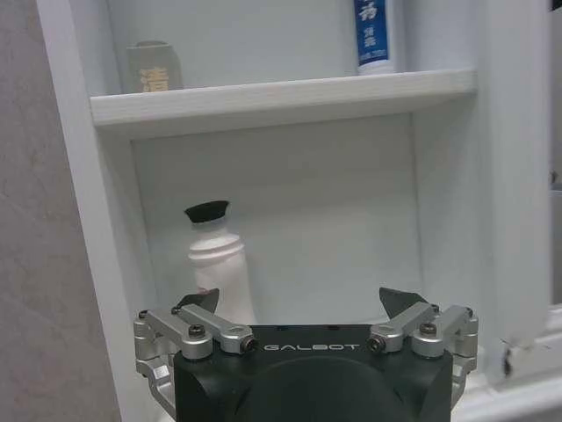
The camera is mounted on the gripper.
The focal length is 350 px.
Need depth of the cabinet at pixel (281, 93) from the camera.
A: 22.8cm
B: 10.8cm
C: 15.7cm
A: 22.8cm

Which is farther from the spot the photo was taken from, the spot at pixel (136, 172) or the spot at pixel (223, 236)?
A: the spot at pixel (223, 236)
B: the spot at pixel (136, 172)
B: the spot at pixel (136, 172)

Is it the spot at pixel (480, 381) or the spot at pixel (364, 286) that's closer to the camera?
A: the spot at pixel (480, 381)
B: the spot at pixel (364, 286)
A: the spot at pixel (480, 381)

